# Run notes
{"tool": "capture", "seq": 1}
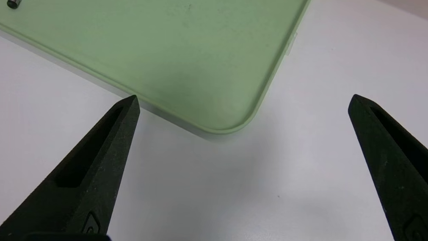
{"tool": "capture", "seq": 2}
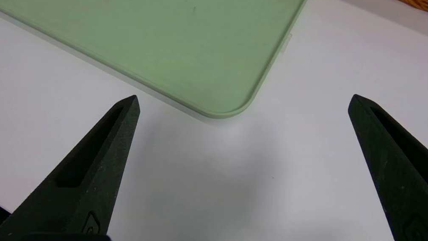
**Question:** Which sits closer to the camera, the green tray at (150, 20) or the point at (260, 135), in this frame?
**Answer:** Pretty sure it's the point at (260, 135).

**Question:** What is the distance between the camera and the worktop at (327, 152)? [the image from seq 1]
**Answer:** The camera is 9.4 inches from the worktop at (327, 152).

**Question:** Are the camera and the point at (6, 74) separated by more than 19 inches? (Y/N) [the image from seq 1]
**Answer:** N

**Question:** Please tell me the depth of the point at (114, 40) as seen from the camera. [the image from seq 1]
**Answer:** Around 10.5 inches.

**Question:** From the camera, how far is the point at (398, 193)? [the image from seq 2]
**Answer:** About 3.2 inches.

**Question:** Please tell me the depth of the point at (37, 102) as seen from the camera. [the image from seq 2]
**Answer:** Looks like 10.1 inches.

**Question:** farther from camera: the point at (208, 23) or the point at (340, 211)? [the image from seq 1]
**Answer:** That would be the point at (208, 23).

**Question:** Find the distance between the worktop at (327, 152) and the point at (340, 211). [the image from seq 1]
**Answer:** 1.9 inches or so.

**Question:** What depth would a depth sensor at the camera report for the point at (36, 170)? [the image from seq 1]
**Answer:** Maybe 8.9 inches.

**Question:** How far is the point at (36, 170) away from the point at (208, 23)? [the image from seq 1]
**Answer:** About 8.0 inches.

